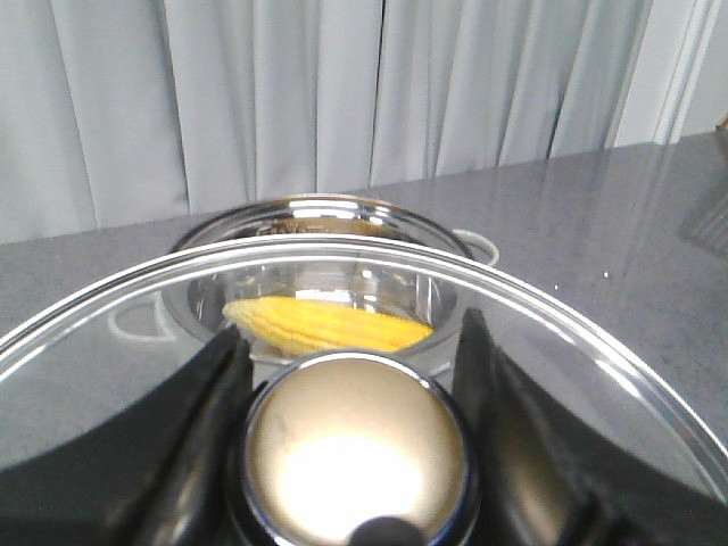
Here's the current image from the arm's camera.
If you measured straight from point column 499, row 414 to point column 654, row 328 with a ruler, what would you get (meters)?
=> The distance is about 0.579 meters.
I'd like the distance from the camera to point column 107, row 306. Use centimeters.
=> Close to 17.4 centimeters.
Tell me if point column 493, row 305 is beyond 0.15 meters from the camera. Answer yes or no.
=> yes
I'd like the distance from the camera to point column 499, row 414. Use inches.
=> It's 3.8 inches away.
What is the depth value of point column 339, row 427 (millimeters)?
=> 97 millimeters from the camera.
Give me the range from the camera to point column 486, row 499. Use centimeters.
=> 9.6 centimeters, roughly.
